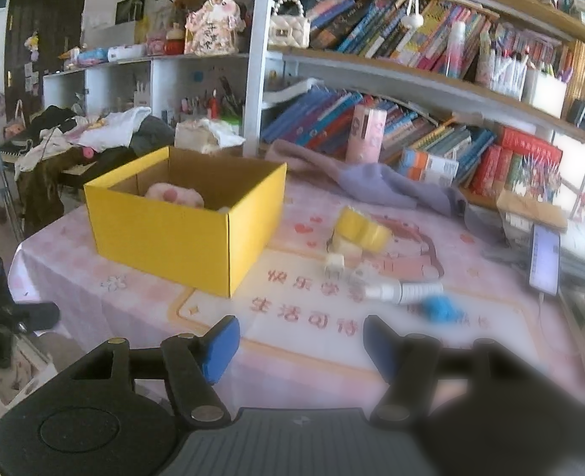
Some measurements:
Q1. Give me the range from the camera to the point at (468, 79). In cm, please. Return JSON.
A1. {"estimate_cm": 65.8}

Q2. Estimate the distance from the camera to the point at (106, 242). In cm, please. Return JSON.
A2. {"estimate_cm": 40.8}

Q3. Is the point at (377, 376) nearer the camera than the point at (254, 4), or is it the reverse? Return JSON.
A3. {"estimate": "point at (377, 376)"}

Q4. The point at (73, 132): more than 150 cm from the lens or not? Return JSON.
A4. {"estimate": false}

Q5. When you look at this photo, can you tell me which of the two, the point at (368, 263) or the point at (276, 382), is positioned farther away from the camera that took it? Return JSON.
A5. {"estimate": "point at (368, 263)"}

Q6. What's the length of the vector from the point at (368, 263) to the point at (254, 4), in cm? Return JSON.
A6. {"estimate_cm": 69.6}

